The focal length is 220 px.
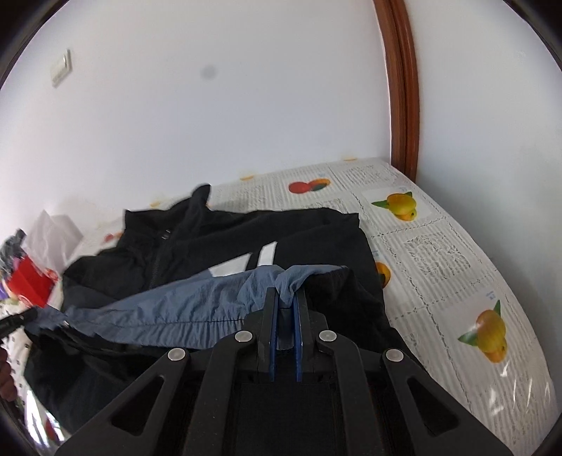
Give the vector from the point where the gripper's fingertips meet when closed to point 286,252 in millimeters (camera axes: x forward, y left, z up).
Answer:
(124, 1, 19)

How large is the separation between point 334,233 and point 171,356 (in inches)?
8.98

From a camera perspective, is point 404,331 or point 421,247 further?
point 421,247

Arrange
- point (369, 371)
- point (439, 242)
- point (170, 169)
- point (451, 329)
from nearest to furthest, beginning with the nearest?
point (369, 371)
point (451, 329)
point (439, 242)
point (170, 169)

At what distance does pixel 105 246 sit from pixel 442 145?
0.776 m

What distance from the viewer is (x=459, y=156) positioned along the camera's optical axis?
0.973 feet

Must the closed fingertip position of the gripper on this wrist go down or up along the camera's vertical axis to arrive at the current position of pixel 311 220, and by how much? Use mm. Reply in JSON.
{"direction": "up", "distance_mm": 59}

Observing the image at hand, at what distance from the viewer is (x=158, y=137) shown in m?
0.396

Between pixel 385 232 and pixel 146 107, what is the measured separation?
0.538 metres

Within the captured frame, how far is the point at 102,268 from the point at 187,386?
0.405 m

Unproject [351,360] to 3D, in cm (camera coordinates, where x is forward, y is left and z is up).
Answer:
(6.3, -2.2, -4.2)

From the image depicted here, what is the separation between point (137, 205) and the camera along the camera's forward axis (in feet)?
1.594

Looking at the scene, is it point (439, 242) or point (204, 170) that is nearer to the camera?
point (439, 242)

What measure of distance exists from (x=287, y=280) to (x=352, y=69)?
478 mm

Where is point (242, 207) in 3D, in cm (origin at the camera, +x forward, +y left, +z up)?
(39.8, 8.1, 5.5)

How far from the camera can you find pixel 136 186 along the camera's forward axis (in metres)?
0.454

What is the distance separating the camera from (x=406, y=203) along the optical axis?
31.7cm

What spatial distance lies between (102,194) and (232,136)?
1.348 ft

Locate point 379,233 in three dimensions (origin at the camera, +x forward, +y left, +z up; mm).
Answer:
(279, -129, 5)

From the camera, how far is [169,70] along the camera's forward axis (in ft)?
1.006

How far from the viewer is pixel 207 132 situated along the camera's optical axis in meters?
0.416

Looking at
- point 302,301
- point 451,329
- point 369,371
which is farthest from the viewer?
point 451,329

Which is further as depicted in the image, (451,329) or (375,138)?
(375,138)

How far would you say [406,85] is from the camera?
33.2cm

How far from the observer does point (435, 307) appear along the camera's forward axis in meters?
0.181

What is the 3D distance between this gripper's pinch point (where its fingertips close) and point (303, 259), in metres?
0.112

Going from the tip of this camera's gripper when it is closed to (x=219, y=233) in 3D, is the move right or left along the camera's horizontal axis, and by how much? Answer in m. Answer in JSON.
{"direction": "left", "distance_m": 0.103}
